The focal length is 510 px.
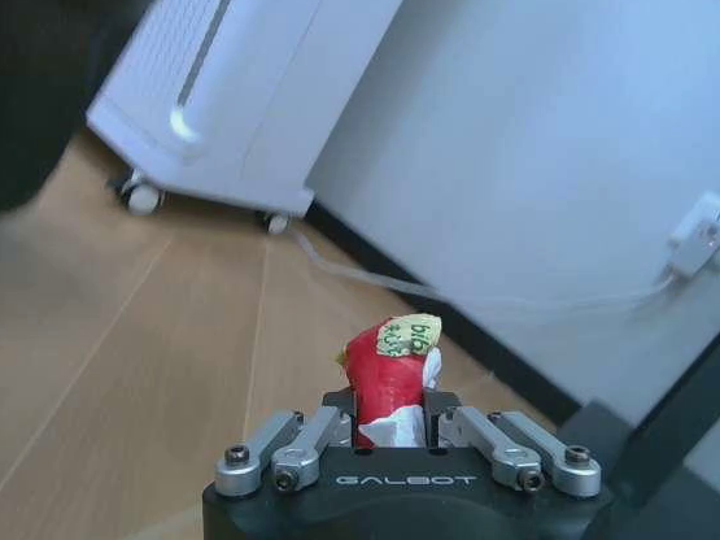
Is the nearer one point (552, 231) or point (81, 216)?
point (81, 216)

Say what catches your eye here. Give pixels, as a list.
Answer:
- crumpled red-and-white wrapper (389, 368)

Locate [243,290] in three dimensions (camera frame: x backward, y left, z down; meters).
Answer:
(-0.683, 0.157, 0.028)

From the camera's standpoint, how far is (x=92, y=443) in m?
0.342

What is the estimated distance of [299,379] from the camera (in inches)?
21.95

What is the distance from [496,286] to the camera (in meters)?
0.920

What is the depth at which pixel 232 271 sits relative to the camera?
2.352 feet

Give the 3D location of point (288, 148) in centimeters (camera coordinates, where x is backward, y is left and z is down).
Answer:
(-82.1, 11.5, -19.4)

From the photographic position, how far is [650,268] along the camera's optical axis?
31.14 inches

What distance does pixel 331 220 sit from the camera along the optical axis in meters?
1.115

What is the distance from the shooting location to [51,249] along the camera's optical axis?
52.2 centimetres

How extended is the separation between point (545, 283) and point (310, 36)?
21.53 inches

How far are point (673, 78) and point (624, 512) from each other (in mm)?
657

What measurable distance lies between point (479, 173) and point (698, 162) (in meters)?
0.344

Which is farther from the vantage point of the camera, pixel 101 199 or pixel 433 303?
pixel 433 303

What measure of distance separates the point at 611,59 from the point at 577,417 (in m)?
0.584

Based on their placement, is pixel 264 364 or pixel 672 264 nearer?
pixel 264 364

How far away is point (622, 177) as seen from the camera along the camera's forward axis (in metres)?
0.819
